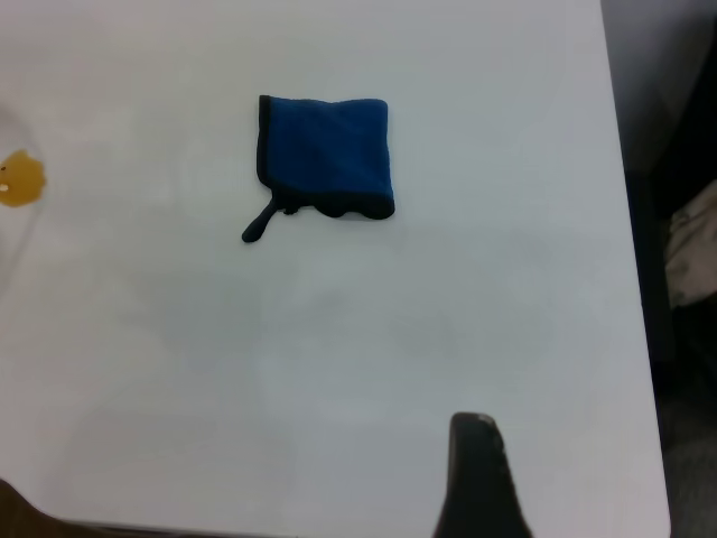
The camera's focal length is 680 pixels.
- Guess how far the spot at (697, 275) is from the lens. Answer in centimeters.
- 81.1 cm
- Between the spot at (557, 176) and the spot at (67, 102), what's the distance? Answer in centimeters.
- 42.8 cm
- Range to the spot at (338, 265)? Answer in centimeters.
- 53.8 cm
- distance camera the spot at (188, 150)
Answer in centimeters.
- 58.1 cm
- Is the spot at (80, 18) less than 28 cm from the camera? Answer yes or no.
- No
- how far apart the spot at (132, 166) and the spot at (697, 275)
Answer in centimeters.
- 64.3 cm
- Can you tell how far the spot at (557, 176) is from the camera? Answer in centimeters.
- 58.4 cm
